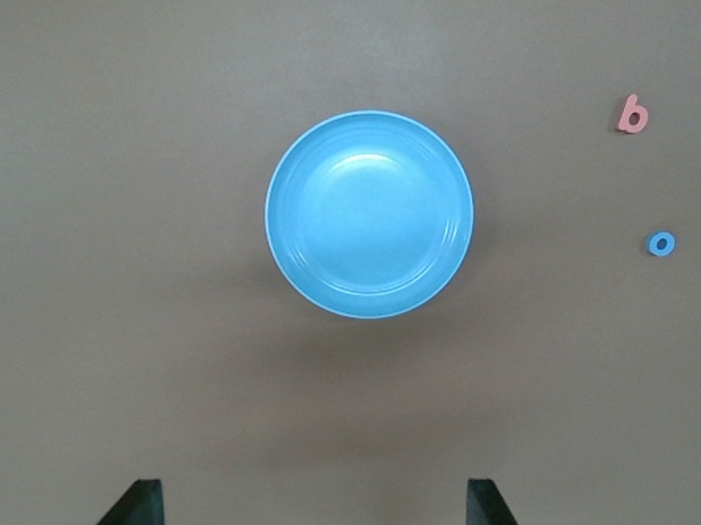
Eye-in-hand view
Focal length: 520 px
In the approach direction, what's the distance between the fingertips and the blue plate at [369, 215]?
35.4 centimeters.
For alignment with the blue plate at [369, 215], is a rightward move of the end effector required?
Yes.
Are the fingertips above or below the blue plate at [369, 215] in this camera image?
Below.
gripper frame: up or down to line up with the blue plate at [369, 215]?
Up.
